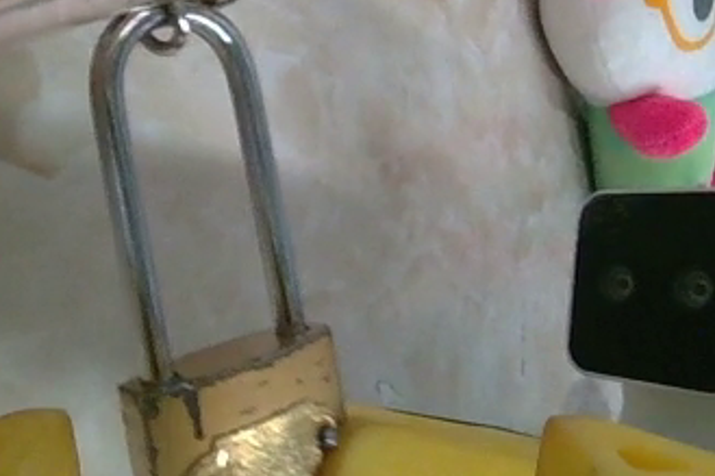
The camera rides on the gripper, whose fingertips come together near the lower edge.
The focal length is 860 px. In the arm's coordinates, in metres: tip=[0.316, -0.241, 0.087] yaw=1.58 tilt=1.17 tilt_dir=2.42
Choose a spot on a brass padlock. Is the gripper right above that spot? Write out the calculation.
Brass padlock: at (231, 420)
Spot straight below the gripper: (191, 451)
Error right in the image ≈ 0.005 m
Error up in the image ≈ 0.004 m
Image right, in the arm's axes = (cos(yaw), sin(yaw)) = (cos(1.58), sin(1.58)) = (-0.009, 1.000)
Image up, in the arm's axes = (-sin(yaw), cos(yaw)) = (-1.000, -0.009)
Move = error right · image right + error up · image up = 0.005 · (-0.009, 1.000) + 0.004 · (-1.000, -0.009) = (-0.004, 0.005) m
New position = tip + move = (0.316, -0.241) + (-0.004, 0.005) = (0.312, -0.236) m
Distance to move = √((-0.004)² + 0.005²) = 0.006 m
Lined up (within 0.02 m)? 0.006 < 0.02, so yes
